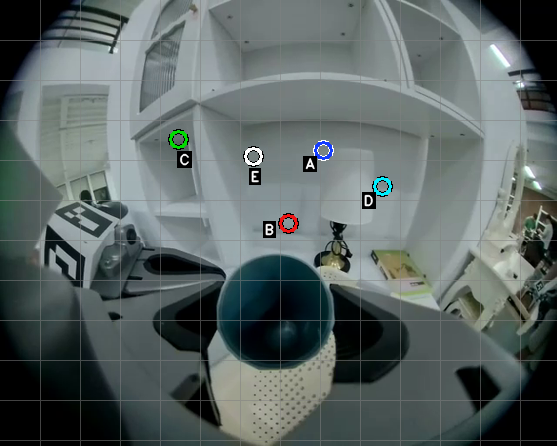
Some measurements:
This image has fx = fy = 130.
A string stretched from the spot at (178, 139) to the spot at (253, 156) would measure 29.6cm.
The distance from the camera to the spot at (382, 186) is 40.7cm.
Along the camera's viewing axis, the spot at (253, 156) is 46.2cm out.
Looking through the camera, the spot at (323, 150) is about 40.5cm away.
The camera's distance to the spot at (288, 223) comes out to 54.6cm.
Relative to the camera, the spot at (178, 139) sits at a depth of 36.7cm.
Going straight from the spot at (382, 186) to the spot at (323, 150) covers 25.2cm.
